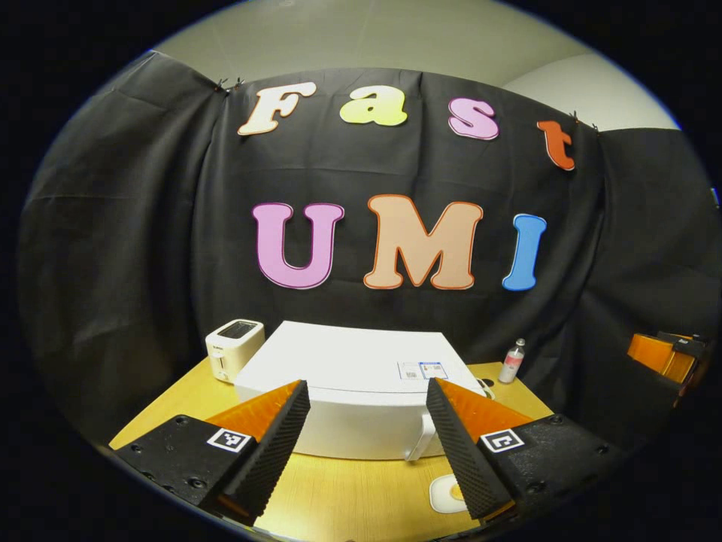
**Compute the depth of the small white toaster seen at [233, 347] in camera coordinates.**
55 centimetres

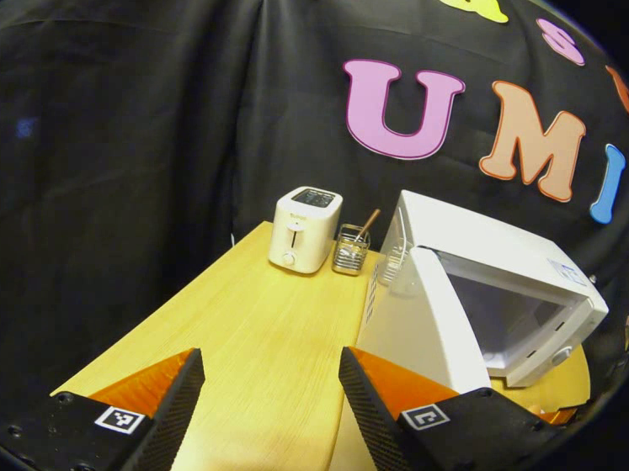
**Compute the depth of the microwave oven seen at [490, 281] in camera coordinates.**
27 centimetres

